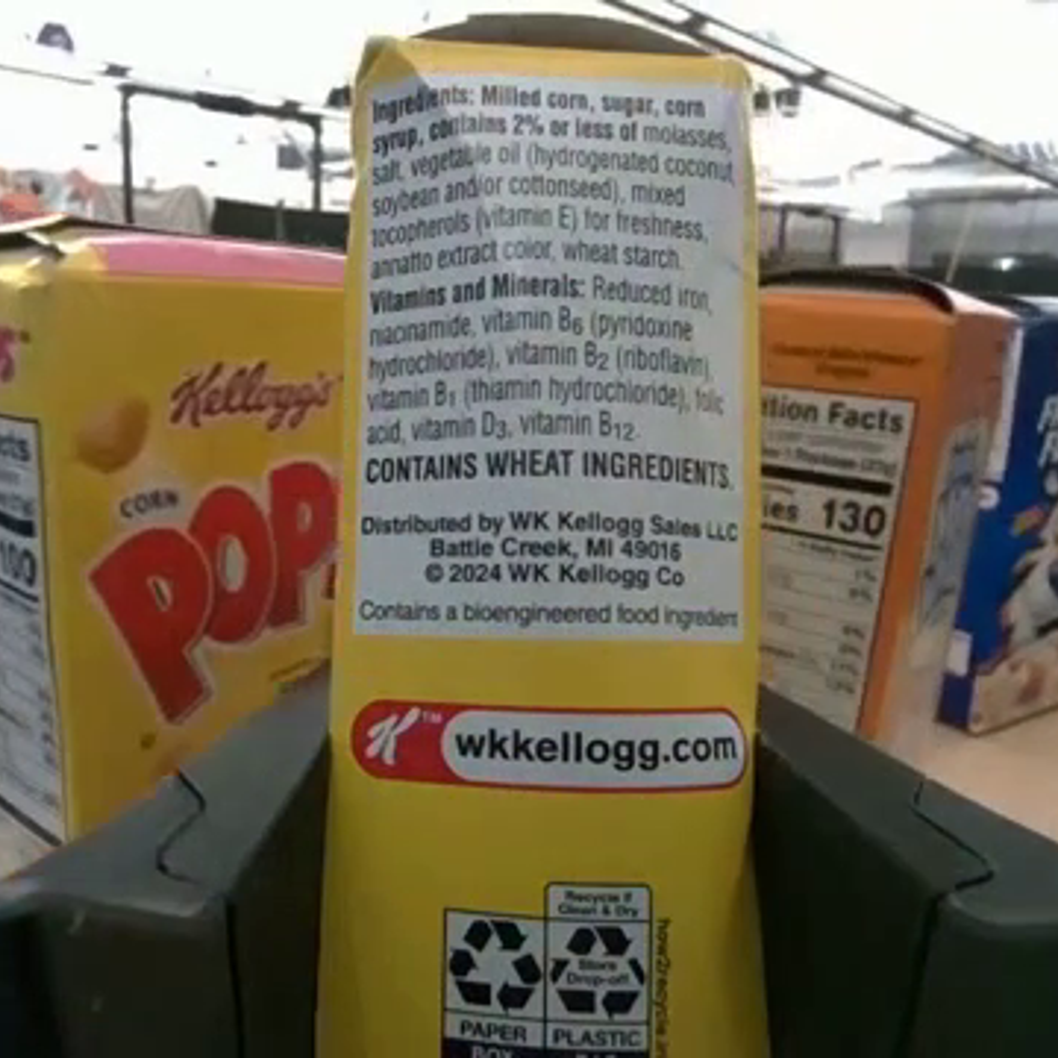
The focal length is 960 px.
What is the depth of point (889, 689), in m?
0.17
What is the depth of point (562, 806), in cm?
7.6
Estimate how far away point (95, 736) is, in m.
0.14
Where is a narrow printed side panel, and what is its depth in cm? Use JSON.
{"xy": [551, 736], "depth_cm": 7.6}
